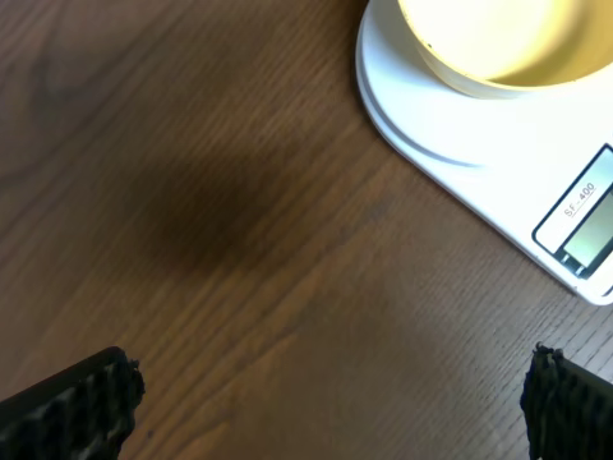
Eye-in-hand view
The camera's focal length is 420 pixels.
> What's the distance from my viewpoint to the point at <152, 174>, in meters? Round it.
0.30 meters
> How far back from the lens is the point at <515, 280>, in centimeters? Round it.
25 centimeters
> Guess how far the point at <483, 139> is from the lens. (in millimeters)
219 millimeters
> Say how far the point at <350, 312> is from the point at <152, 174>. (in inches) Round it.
7 inches
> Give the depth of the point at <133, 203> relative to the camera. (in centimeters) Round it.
30 centimeters
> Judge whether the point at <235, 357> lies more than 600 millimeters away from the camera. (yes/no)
no
